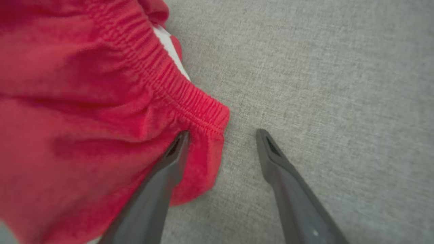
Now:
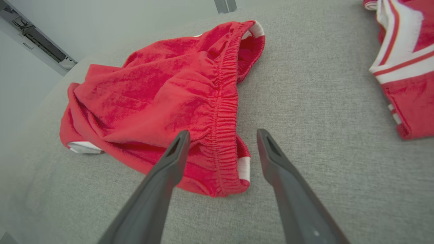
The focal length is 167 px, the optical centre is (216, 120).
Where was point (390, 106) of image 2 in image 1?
out of view
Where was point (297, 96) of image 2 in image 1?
[388, 151]
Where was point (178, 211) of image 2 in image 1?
out of view
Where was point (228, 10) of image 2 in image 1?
out of view
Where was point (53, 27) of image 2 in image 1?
out of view
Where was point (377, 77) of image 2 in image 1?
out of view
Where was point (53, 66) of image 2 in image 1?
out of view
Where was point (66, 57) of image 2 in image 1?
out of view
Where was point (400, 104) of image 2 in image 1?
out of view
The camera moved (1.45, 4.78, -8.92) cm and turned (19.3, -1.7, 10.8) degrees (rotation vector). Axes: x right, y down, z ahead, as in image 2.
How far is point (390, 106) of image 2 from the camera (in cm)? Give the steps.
Same point in image 1: out of view, so can't triangulate
Depth by eye ≈ 12.6 cm
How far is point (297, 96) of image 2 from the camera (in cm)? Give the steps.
Same point in image 1: (388, 151)
Lens distortion: too large to triangulate
Depth by eye ≈ 16.1 cm
